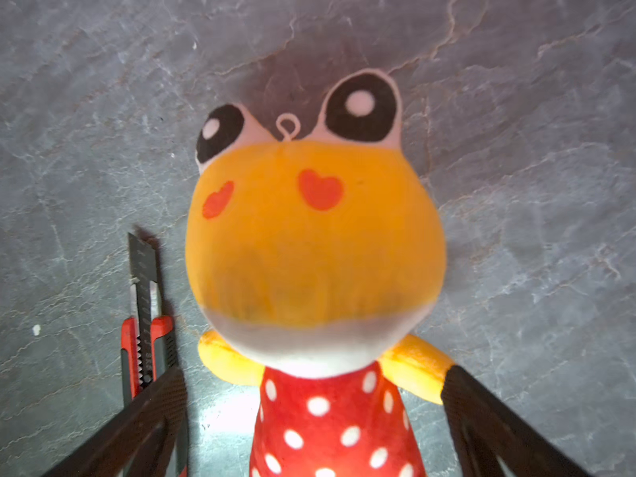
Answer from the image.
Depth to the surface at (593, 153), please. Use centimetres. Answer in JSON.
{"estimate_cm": 15.9}

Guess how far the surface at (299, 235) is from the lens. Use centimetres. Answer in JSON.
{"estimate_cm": 8.4}

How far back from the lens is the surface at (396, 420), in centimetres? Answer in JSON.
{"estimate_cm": 11.7}

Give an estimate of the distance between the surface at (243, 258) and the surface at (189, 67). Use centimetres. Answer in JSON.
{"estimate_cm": 13.7}

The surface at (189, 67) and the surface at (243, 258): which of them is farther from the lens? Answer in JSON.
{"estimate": "surface at (189, 67)"}

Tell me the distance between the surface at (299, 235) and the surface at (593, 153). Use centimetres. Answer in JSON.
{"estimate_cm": 18.7}

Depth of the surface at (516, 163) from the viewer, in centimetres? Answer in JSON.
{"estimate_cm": 16.0}

